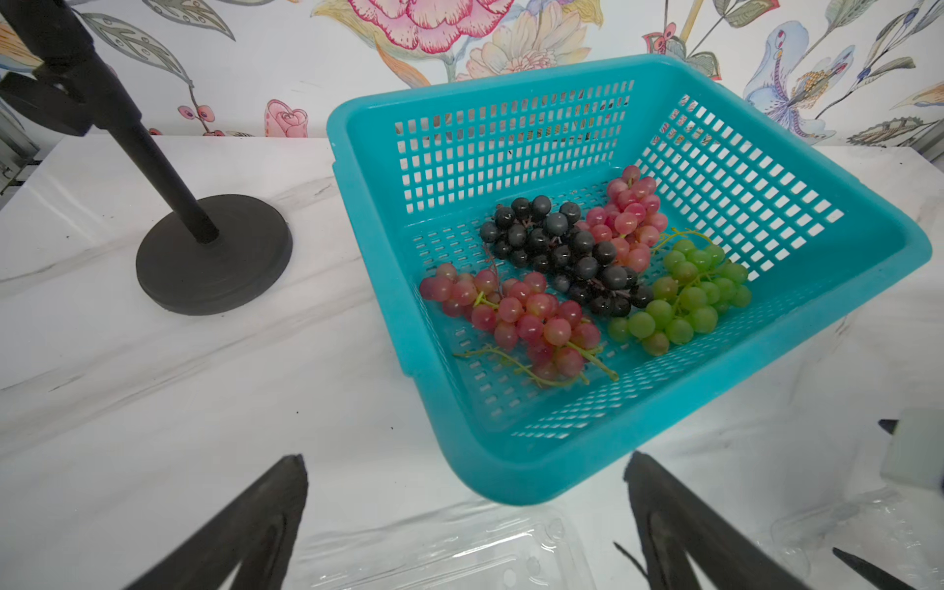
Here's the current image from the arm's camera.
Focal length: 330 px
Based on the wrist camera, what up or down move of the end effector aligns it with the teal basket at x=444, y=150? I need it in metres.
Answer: up: 0.058 m
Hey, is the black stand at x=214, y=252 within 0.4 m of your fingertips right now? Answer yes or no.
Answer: yes
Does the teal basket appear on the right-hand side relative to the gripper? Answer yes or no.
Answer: no
